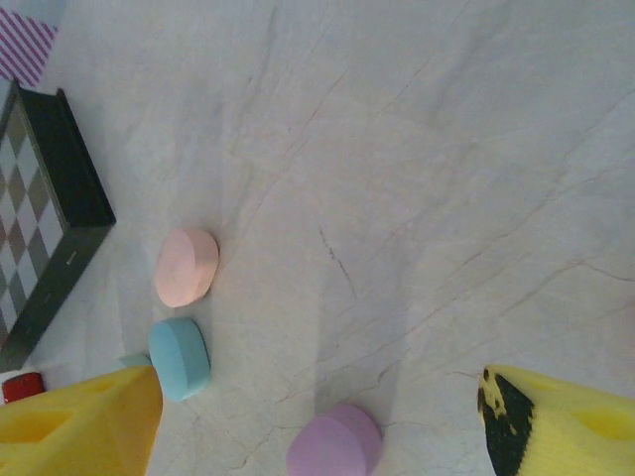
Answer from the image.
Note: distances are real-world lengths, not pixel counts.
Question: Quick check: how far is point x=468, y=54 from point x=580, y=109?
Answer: 2.1 inches

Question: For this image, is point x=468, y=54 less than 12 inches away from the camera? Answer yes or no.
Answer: yes

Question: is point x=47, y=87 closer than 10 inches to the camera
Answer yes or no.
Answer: no

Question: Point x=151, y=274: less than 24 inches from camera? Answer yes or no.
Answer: yes

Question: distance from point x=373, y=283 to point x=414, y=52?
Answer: 4.6 inches

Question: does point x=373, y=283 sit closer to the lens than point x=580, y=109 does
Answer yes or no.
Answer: no

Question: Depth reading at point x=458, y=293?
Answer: 7.1 inches

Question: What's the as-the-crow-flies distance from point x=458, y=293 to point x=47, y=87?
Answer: 19.5 inches

